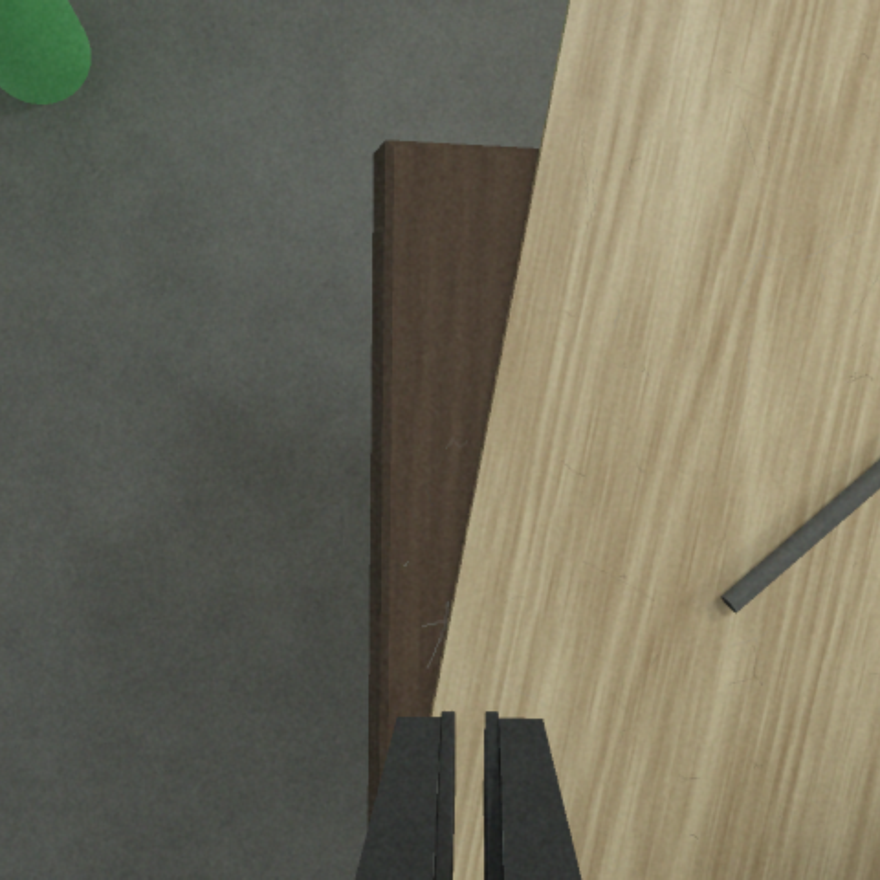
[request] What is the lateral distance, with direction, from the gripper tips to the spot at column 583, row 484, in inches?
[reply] right by 1.2
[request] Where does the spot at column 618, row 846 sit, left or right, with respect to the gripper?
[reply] right
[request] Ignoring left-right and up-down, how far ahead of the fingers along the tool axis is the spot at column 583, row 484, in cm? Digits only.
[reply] 13.7
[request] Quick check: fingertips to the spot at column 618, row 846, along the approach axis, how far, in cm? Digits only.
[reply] 10.2
